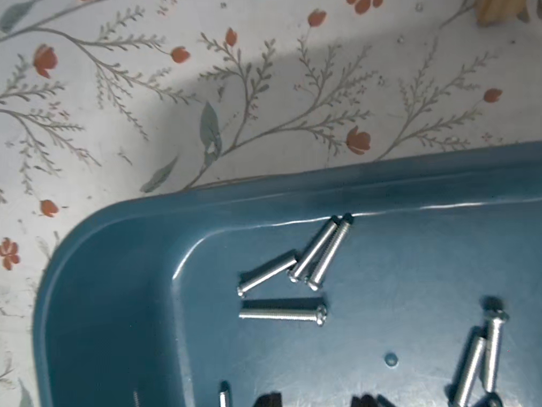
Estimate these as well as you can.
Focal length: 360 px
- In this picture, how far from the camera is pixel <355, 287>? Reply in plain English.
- Its depth is about 164 millimetres.
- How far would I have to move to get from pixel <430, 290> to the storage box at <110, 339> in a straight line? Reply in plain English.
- 138 millimetres
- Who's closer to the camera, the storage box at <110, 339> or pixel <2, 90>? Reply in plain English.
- Should be the storage box at <110, 339>.
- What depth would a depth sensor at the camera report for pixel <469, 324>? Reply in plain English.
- It's about 148 millimetres away.
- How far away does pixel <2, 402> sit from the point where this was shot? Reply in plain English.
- Looks like 244 millimetres.
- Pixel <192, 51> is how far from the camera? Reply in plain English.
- Depth: 192 millimetres.
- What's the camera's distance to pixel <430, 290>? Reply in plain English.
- About 153 millimetres.
